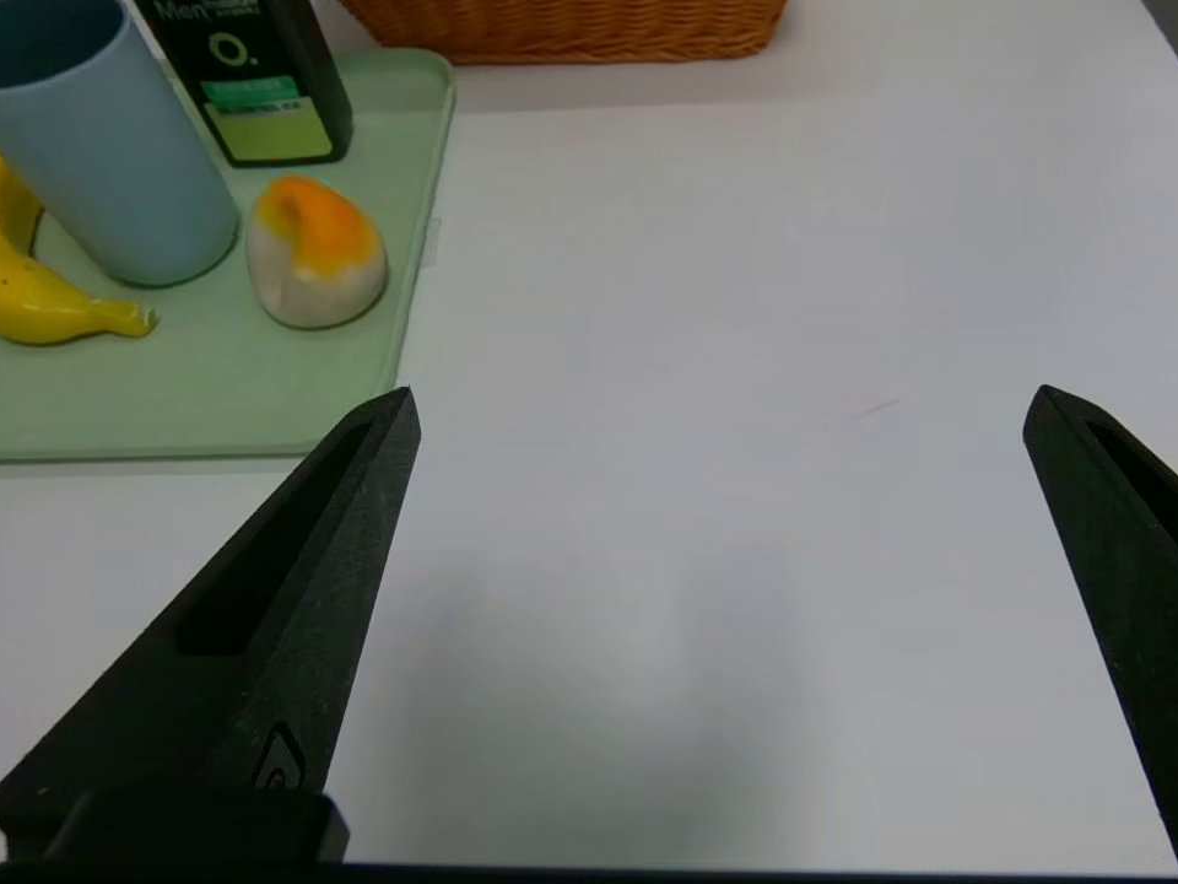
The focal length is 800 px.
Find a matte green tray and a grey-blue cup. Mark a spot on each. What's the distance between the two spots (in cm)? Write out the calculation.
Matte green tray: pixel (232, 384), depth ~ 33.4 cm
Grey-blue cup: pixel (123, 173), depth ~ 31.5 cm
Difference in the image plane ~ 9.0 cm
Depth difference = 33.4 - 31.5 = 1.9 cm
Straight-line distance = sqrt(difference in the image plane**2 + depth difference**2) = sqrt(9.0**2 + 1.9**2) = 9.2 cm
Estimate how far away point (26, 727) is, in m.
0.260
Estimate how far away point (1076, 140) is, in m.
0.405
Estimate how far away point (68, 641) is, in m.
0.276
